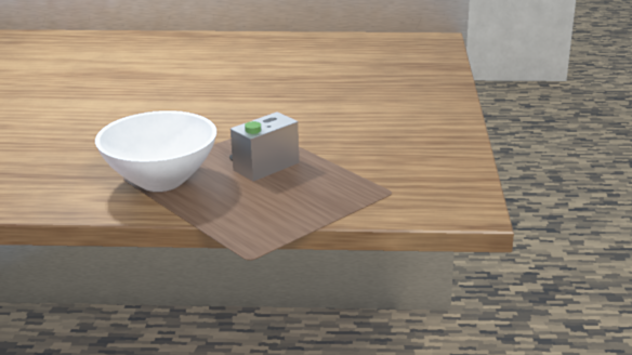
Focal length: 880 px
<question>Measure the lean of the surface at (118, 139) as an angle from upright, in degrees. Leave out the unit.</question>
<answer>28</answer>
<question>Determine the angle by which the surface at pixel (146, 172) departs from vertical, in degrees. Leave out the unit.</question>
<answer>28</answer>
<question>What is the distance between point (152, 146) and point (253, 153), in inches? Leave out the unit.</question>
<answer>5.7</answer>
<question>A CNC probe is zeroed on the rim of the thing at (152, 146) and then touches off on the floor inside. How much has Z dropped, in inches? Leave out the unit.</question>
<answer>2.3</answer>
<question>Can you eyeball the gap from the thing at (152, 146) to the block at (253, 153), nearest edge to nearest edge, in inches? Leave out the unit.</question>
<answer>0.8</answer>
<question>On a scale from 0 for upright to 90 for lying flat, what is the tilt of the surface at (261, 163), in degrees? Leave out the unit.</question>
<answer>0</answer>
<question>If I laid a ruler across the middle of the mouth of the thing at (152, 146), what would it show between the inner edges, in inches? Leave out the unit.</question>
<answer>5.5</answer>
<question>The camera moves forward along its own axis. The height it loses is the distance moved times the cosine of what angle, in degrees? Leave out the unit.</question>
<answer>63</answer>
